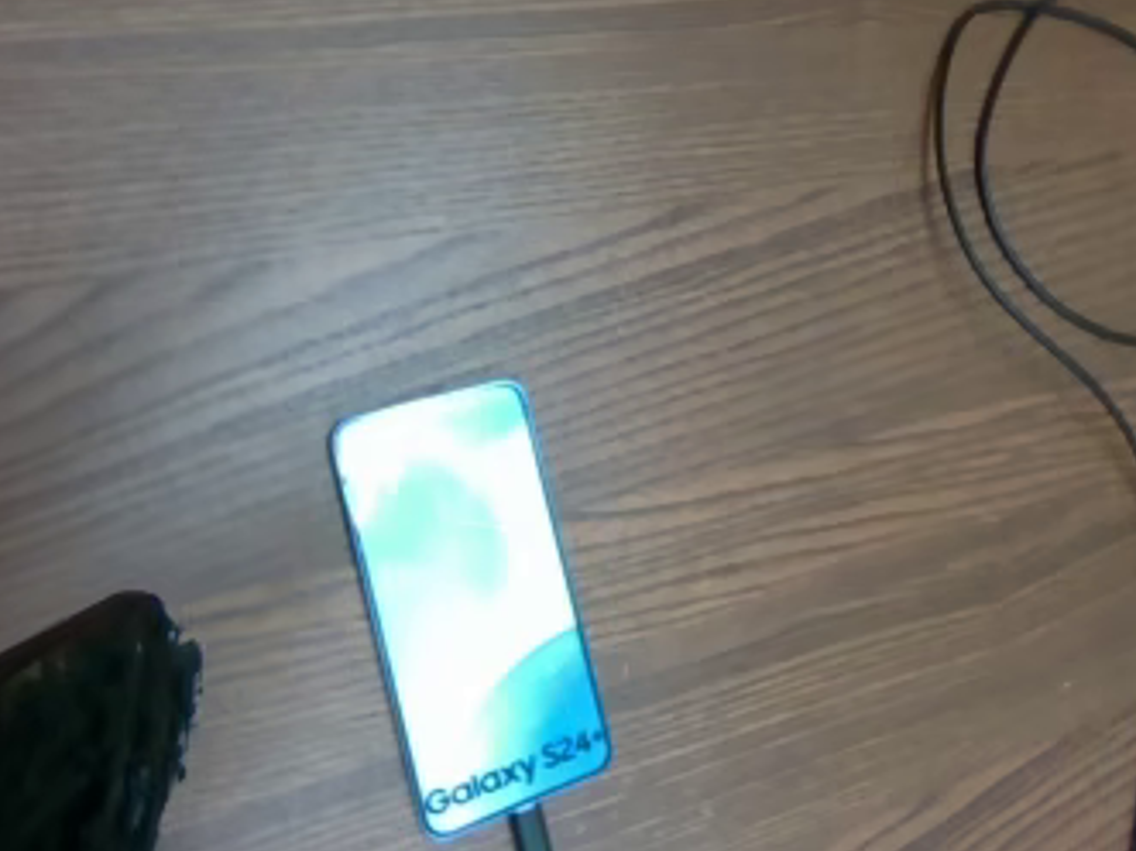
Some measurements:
Planning a pinch grasp: is the phone narrower than the 5.2cm finger gap? (yes/no)
Answer: no
How far does the phone extend at its longest?
Answer: 15.9cm
